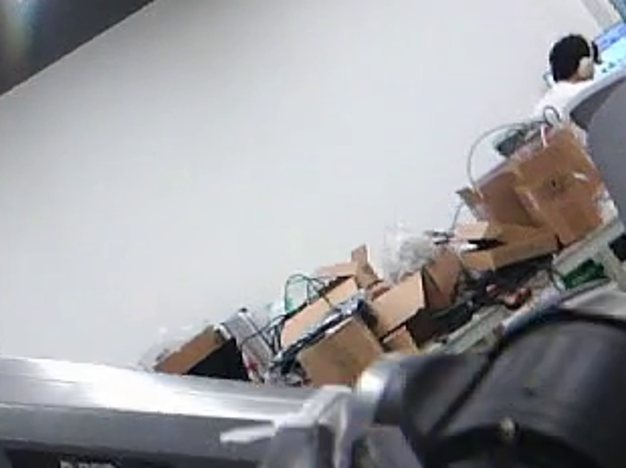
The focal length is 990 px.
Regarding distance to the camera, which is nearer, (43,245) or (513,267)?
(513,267)

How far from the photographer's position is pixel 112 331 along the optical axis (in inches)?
146.72

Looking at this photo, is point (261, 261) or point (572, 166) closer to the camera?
point (572, 166)

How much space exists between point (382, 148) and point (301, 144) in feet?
1.092

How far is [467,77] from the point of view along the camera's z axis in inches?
162.34

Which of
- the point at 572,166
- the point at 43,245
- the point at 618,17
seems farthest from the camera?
the point at 618,17

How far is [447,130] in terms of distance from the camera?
4073 mm

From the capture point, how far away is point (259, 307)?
3.834m

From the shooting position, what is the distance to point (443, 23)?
4.146 meters

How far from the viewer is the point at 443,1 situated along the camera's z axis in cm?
416.1

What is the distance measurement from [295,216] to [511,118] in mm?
1018

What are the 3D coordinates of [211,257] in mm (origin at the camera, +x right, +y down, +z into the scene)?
(-396, 90, 3830)

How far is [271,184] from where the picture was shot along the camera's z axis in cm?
391.5

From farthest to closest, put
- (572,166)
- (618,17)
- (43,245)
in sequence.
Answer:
(618,17) → (43,245) → (572,166)

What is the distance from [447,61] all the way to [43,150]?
1.671 m

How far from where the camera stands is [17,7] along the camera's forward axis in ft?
12.572

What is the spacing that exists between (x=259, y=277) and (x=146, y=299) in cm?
44.1

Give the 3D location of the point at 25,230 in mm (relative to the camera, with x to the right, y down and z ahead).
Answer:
(-1081, -11, 3735)

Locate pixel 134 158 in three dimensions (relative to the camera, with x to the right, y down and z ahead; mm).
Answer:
(-693, -294, 3843)

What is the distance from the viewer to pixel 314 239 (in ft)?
12.822

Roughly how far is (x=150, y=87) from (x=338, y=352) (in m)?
1.531

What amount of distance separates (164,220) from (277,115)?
0.621 meters

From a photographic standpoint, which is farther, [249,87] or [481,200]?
[249,87]
